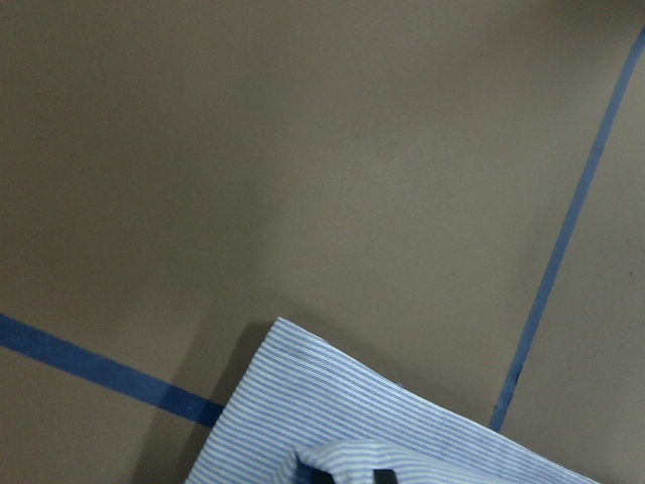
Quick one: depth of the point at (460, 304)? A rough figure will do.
About 25 cm.
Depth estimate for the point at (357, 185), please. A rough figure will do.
About 23 cm.
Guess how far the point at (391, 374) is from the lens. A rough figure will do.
About 23 cm.
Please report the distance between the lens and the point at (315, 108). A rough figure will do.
About 22 cm.
